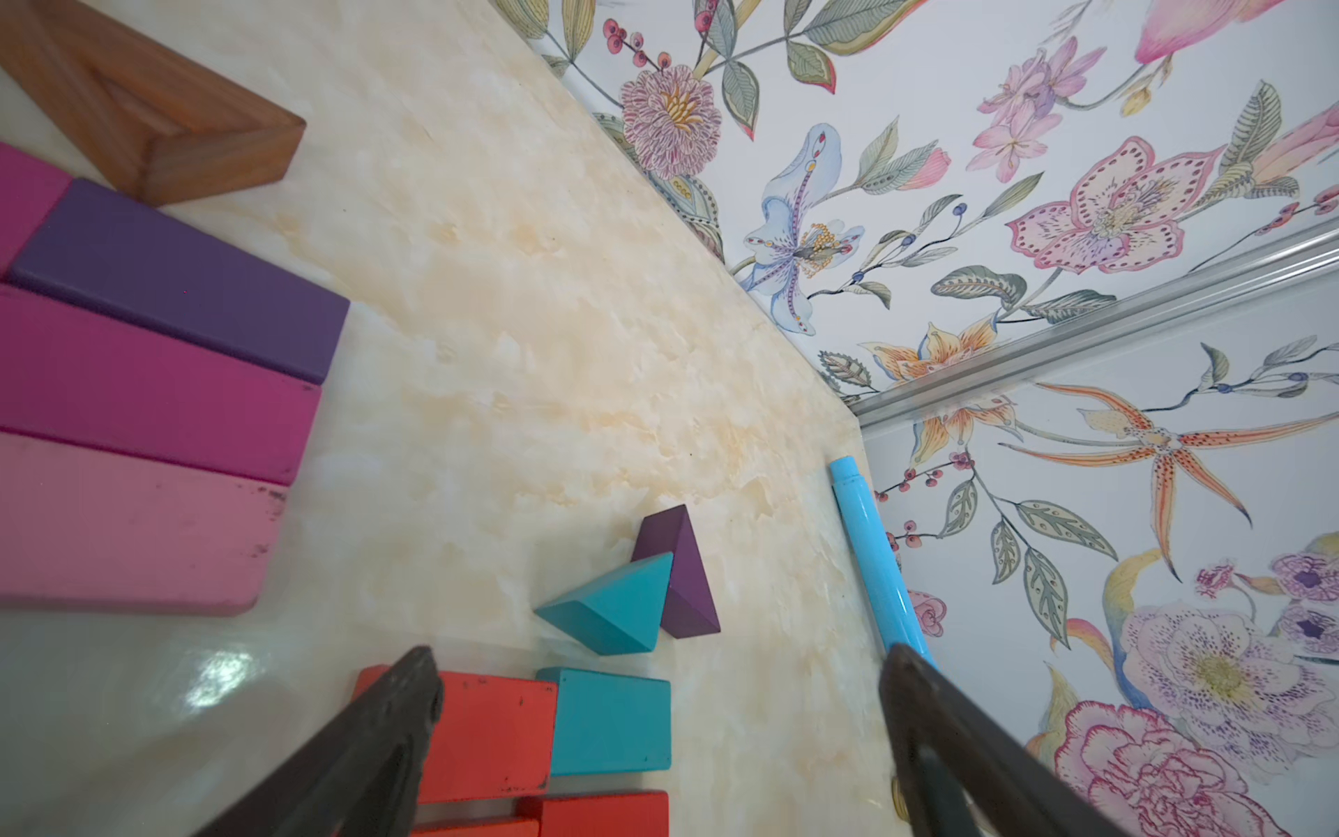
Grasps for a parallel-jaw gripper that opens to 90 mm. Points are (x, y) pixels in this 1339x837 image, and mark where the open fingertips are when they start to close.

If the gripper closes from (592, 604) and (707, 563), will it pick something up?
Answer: No

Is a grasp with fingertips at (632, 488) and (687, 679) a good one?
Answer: Yes

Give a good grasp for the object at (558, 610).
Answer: [[605, 681], [633, 512]]

